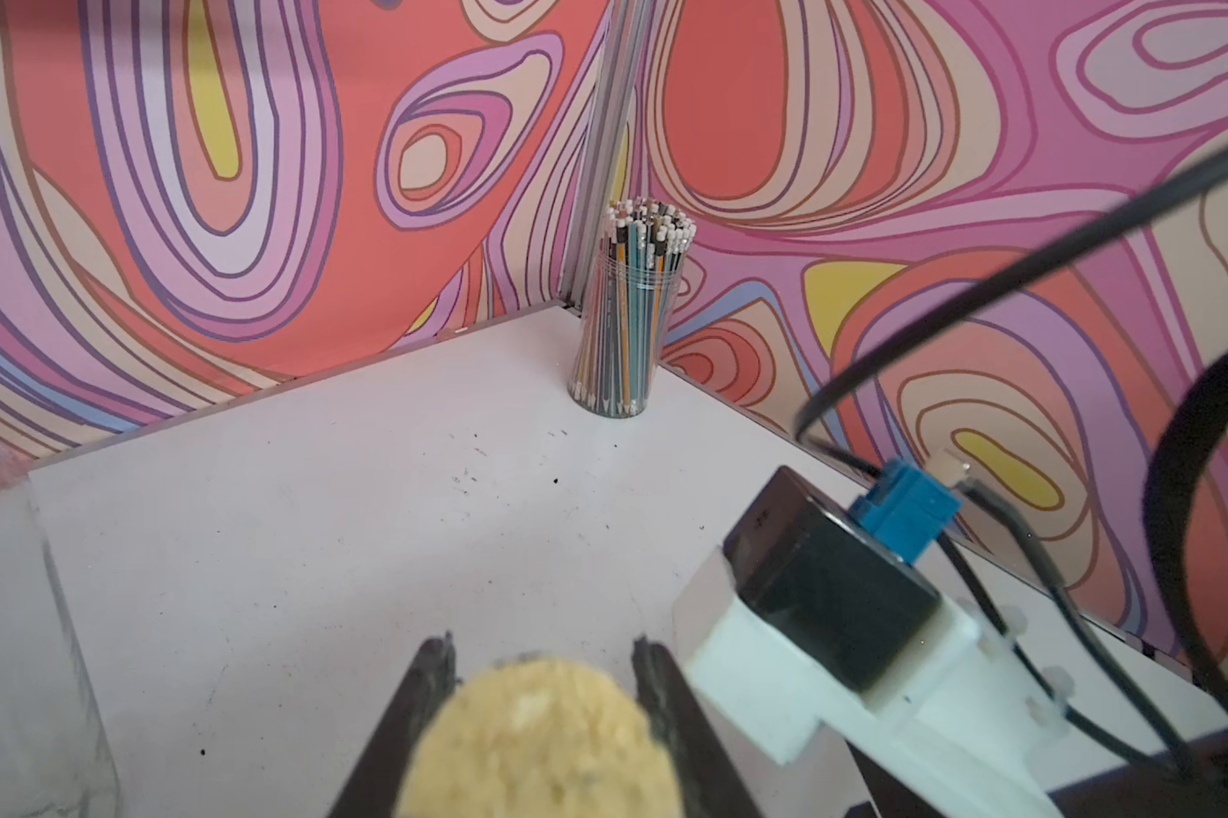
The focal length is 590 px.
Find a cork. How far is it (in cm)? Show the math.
Pixel: (540, 784)
Endpoints: (409, 768), (673, 768)
Apparent size = 673 - 409 = 264 px
True size ≈ 3.0 cm
Depth = focal length × true size / apparent size = 590 × 3.0 / 264 = 6.7 cm
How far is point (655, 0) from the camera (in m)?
0.69
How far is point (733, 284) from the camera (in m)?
0.70
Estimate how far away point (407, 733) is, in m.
0.07
